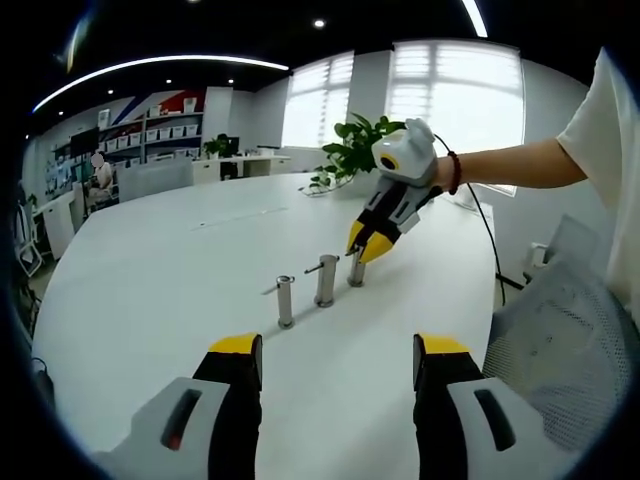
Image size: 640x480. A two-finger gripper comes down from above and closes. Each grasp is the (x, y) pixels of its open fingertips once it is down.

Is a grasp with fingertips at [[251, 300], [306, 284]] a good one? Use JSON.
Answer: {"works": false, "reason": "slips"}

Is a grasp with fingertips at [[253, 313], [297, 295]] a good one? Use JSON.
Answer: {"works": true}

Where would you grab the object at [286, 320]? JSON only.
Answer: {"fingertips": [[269, 297], [301, 306]]}

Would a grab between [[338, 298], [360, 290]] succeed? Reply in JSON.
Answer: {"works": false, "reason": "misses"}

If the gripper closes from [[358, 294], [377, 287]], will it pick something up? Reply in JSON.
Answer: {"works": false, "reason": "misses"}

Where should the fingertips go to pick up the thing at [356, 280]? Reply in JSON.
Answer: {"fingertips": [[344, 274], [365, 284]]}

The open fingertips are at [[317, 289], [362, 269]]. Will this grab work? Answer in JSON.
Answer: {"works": false, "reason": "finger_hits_object"}

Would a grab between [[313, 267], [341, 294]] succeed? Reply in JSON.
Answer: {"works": true}

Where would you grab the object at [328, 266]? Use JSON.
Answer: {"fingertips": [[311, 279], [338, 285]]}

